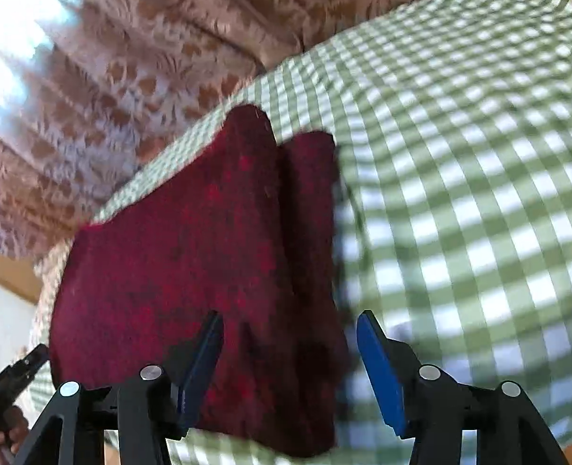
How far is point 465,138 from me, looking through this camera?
16.9cm.
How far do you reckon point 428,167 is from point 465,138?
3.7cm.
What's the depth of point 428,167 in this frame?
17.8cm.
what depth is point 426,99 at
22.2cm.
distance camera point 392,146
21.1cm.
